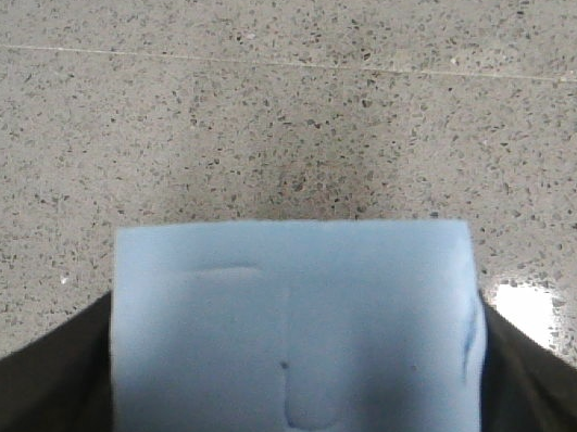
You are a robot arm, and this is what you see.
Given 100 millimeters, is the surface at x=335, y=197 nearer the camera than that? no
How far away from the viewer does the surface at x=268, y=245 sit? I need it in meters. 0.086 meters
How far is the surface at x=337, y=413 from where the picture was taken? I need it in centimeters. 8.2 centimeters
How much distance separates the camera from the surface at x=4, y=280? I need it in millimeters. 247 millimeters
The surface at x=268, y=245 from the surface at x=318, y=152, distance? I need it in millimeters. 146 millimeters
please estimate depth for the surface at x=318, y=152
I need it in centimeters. 22.7 centimeters
